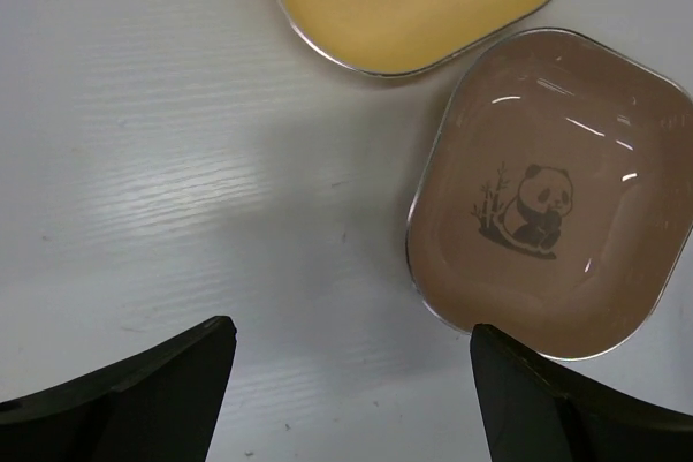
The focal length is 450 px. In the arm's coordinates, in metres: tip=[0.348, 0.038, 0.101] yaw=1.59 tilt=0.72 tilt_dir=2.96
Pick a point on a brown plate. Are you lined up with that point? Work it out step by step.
Brown plate: pixel (558, 190)
Going straight down, the gripper lands at: (328, 283)
Offset right in the picture ≈ 0.126 m
Offset up in the picture ≈ 0.048 m
Picture right, in the arm's axes = (cos(yaw), sin(yaw)) = (cos(1.59), sin(1.59)) = (-0.019, 1.000)
Picture up, in the arm's axes = (-sin(yaw), cos(yaw)) = (-1.000, -0.019)
Move = offset right · picture right + offset up · picture up = 0.126 · (-0.019, 1.000) + 0.048 · (-1.000, -0.019) = (-0.050, 0.125) m
Goal = tip + move = (0.348, 0.038) + (-0.050, 0.125) = (0.298, 0.163) m
Distance to move = √((-0.050)² + 0.125²) = 0.135 m
Lined up (within 0.02 m)? 0.135 ≥ 0.02, so no
